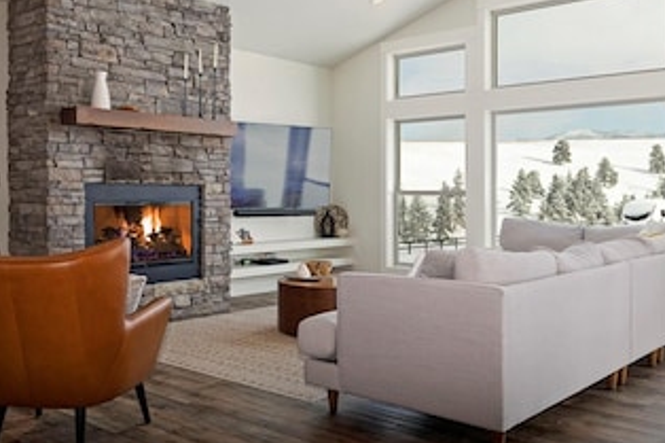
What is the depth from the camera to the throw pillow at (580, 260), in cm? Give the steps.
Edges: (556, 263), (602, 253)
Real size across the view ≈ 24.5 cm
Size in pixels = √((602 - 556)² + (263 - 253)²) = 47 px
Focal length ≈ 750 px
Distance = focal length · real size / size in pixels = 750 · 24.5 / 47 = 391.0 cm
